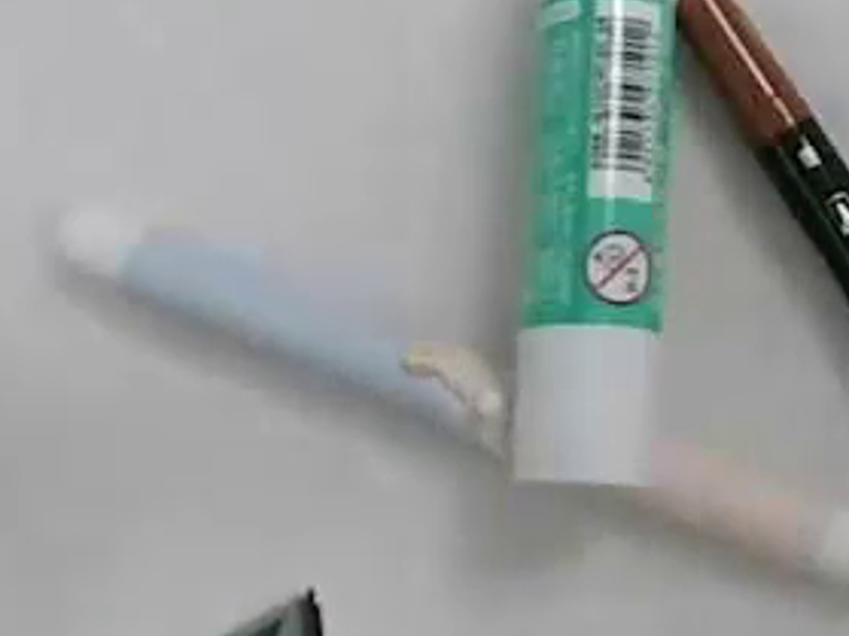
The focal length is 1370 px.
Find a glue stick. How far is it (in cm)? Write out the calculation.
Position in the image: (594, 284)
Endpoints: (534, 187), (665, 196)
Span in pixels = sqrt((665 - 534)**2 + (196 - 187)**2) = 131 px
Real span ~ 2.0 cm
Distance = focal length * real span / span in pixels = 1370 * 2.0 / 131 = 20.9 cm
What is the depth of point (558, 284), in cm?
21.2
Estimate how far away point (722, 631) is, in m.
0.219
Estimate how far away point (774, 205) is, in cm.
21.3
